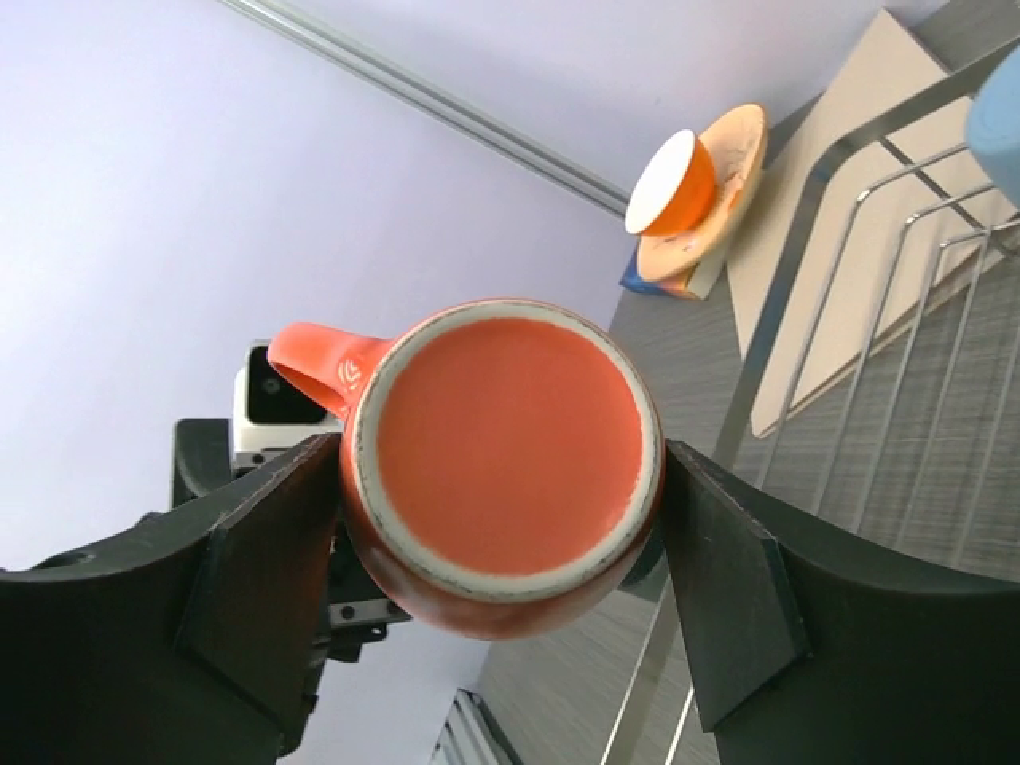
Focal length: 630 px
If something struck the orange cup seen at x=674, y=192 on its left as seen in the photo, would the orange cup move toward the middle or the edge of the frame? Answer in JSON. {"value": "the edge"}
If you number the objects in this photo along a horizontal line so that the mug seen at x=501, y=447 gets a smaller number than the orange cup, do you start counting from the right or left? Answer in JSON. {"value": "left"}
